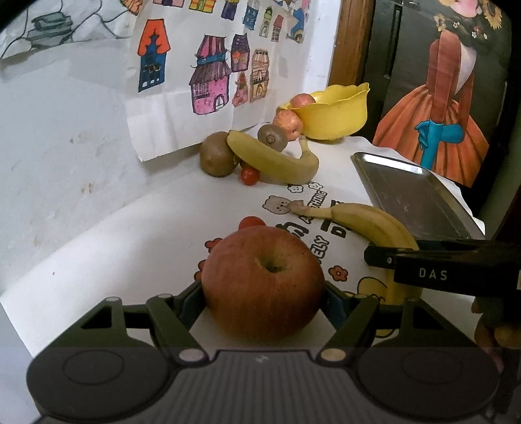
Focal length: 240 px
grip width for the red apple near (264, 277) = 2.5 inches
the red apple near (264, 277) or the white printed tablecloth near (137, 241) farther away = the white printed tablecloth
